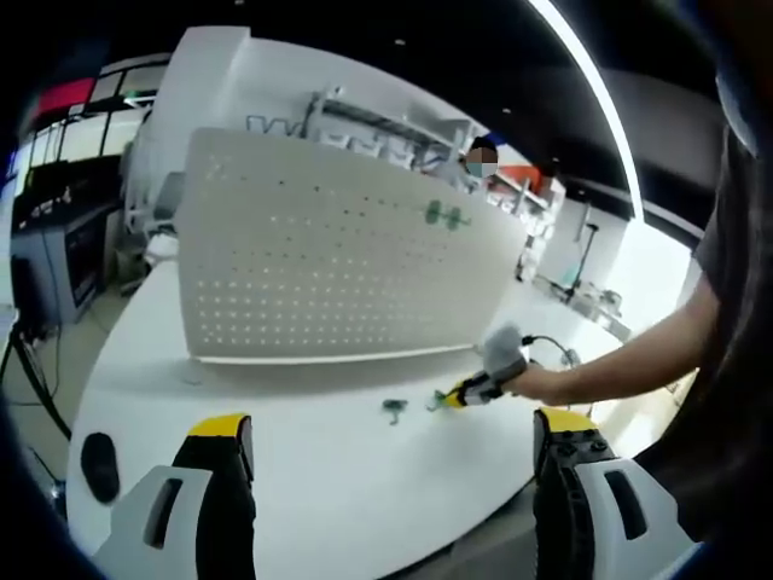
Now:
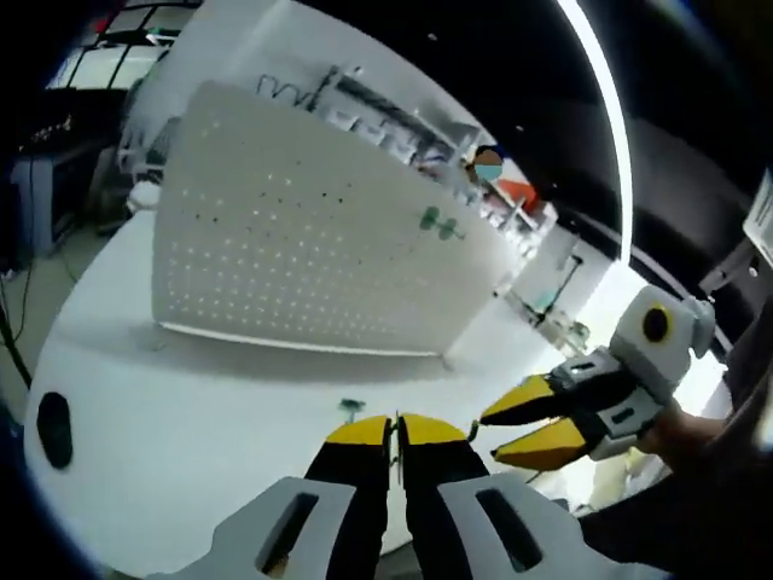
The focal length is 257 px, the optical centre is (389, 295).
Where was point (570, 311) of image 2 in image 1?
[597, 280]
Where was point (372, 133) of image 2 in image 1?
[367, 148]
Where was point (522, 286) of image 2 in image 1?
[546, 267]
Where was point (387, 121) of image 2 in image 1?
[378, 134]
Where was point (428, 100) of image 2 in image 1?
[412, 105]
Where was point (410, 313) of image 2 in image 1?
[437, 309]
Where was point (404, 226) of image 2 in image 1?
[412, 225]
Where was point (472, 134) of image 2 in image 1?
[464, 128]
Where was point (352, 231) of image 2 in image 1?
[365, 239]
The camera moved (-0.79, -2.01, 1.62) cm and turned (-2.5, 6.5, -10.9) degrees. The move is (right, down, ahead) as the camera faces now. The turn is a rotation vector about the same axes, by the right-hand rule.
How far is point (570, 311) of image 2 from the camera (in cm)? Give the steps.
Same point in image 1: (597, 280)
Lens distortion: too large to triangulate
Estimated depth ≈ 405.3 cm
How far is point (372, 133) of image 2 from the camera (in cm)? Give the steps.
Same point in image 1: (367, 148)
Lens distortion: too large to triangulate
Estimated depth ≈ 193.0 cm
